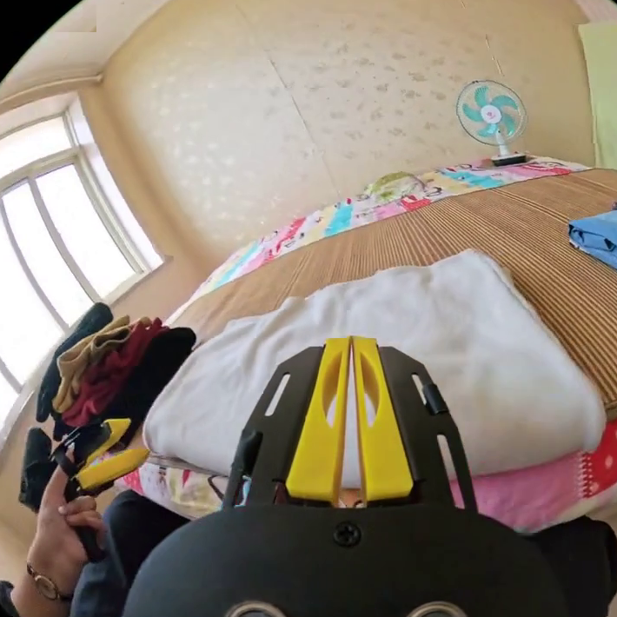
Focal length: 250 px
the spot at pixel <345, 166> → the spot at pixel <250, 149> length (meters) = 0.73
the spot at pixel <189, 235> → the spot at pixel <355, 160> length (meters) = 1.59
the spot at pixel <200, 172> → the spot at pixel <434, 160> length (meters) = 1.83
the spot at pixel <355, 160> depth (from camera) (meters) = 1.63
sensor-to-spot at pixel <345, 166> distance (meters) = 1.67
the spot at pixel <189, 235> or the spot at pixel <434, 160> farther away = spot at pixel <189, 235>
